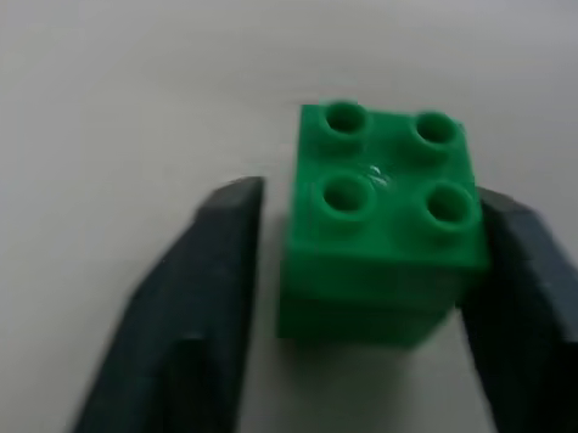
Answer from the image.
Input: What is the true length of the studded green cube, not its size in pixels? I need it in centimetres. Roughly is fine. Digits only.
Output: 4
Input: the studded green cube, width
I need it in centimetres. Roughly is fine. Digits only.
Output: 3
